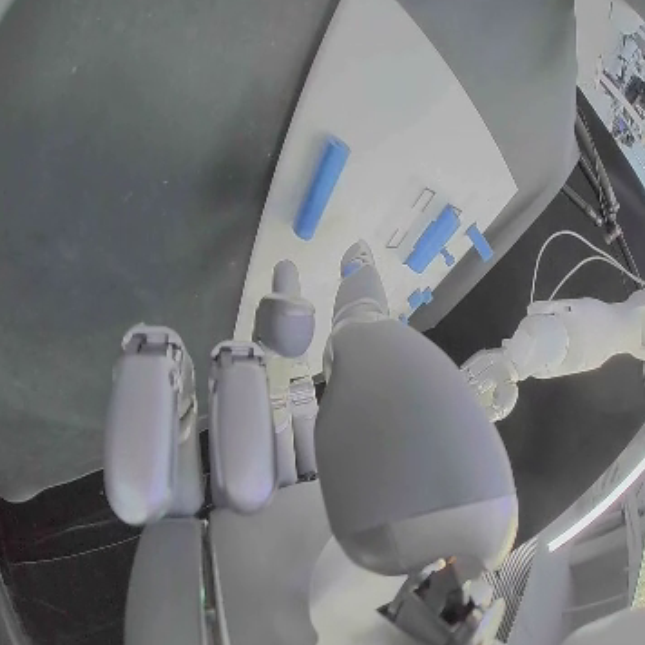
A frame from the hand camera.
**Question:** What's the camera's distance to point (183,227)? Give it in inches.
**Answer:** I'd estimate 4.5 in.

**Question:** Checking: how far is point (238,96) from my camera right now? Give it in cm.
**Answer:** About 8.4 cm.

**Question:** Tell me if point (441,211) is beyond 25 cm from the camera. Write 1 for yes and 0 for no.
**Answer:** 0

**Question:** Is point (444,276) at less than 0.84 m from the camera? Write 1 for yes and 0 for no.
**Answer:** 1

